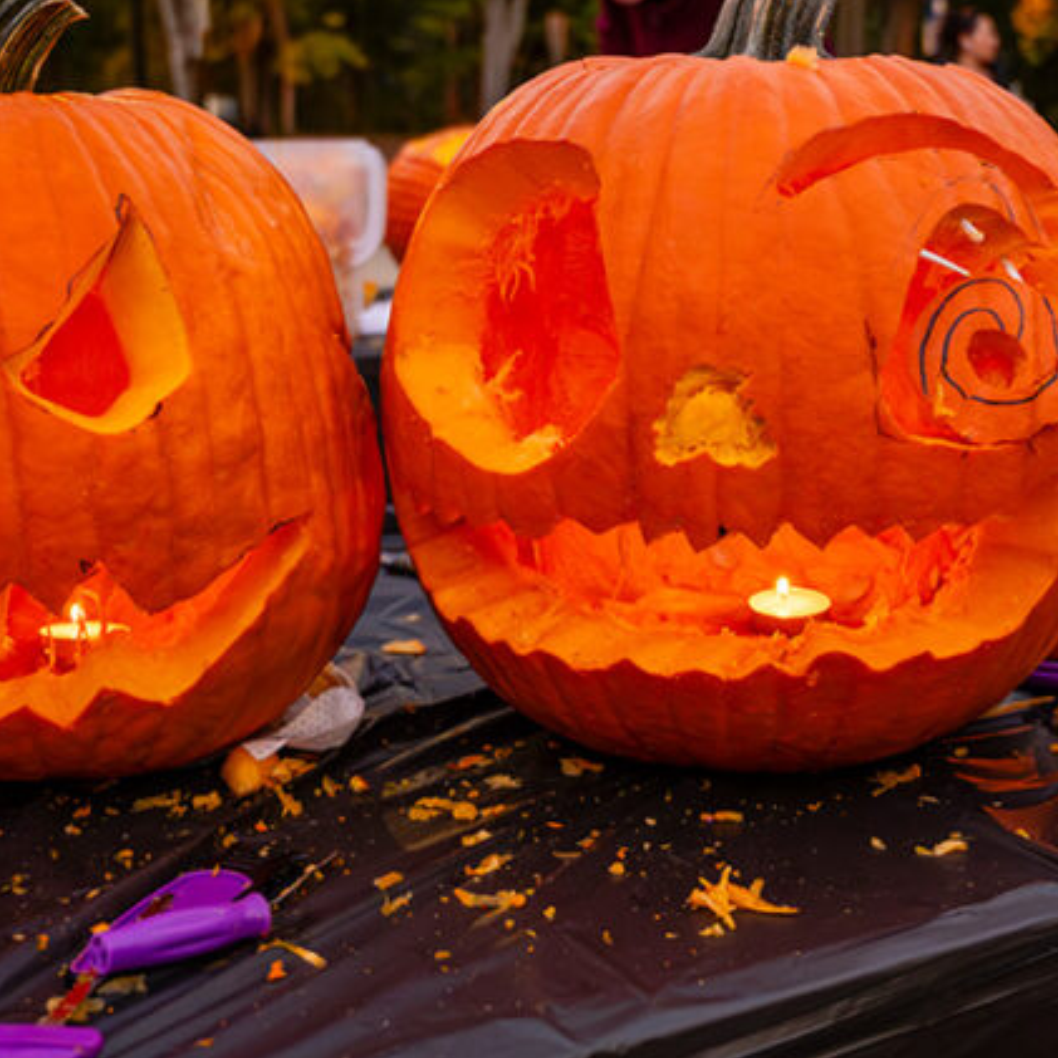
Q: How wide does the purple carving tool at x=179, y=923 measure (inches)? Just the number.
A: 1.2
